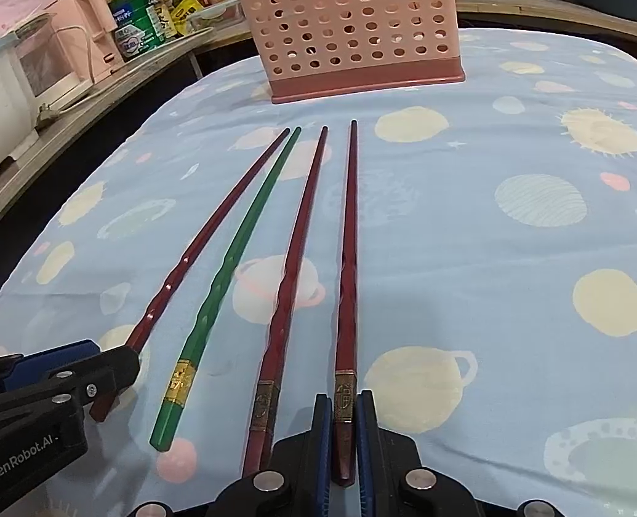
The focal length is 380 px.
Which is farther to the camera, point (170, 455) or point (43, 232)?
point (43, 232)

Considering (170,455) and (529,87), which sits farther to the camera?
(529,87)

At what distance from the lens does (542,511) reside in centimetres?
5.2

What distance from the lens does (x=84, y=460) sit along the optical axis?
132 millimetres

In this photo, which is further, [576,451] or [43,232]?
[43,232]

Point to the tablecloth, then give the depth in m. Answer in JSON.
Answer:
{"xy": [590, 219], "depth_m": 0.153}

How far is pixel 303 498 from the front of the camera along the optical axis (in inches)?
2.62

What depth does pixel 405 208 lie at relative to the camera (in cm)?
19.0

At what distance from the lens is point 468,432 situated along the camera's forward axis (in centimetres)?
10.5

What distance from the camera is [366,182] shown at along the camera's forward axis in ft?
0.70

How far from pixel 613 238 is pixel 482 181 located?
0.254ft

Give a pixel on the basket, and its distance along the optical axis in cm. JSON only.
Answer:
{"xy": [349, 17], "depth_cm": 27.8}

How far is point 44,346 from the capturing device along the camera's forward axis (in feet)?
0.65

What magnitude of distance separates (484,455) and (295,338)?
0.09 meters

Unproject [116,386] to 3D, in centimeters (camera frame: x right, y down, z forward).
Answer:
(-8.8, 5.1, 14.1)

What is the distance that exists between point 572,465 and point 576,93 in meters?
0.30

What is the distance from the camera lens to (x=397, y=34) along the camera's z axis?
28.5cm

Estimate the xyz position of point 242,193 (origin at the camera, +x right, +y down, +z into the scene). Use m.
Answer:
(-0.049, -0.042, 0.242)

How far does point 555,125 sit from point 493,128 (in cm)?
4.7
